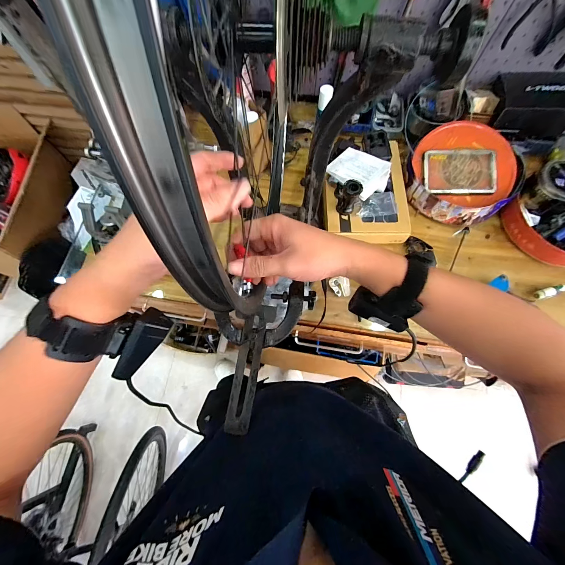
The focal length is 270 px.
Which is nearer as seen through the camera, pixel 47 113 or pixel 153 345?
pixel 153 345

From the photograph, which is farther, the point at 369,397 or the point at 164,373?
the point at 164,373

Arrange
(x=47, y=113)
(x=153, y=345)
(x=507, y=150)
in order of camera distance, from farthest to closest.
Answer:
(x=47, y=113) > (x=507, y=150) > (x=153, y=345)

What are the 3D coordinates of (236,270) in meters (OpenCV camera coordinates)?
(-0.046, -0.012, 0.268)

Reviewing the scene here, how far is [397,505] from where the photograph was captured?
0.666 ft

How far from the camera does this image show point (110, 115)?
0.275 ft

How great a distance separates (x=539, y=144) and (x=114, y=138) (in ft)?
3.753

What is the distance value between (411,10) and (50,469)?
1839mm

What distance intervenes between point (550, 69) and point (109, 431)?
2.185m

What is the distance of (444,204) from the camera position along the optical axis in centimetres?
71.1

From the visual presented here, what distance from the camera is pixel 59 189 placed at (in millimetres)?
1512

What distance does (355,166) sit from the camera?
2.331 ft

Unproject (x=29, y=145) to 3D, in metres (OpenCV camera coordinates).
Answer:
(-1.308, -0.705, 1.374)

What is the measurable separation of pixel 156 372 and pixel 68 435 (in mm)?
400

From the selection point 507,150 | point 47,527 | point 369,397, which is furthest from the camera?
point 47,527

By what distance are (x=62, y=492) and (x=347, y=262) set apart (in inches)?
66.21

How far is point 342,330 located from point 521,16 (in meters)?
0.875

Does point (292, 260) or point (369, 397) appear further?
point (369, 397)

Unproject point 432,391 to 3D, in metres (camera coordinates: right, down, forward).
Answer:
(0.709, 0.514, 1.256)

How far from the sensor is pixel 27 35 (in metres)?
0.477

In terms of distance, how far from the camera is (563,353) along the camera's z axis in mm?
239

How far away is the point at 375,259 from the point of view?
0.265 meters

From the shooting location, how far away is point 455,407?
1200 millimetres
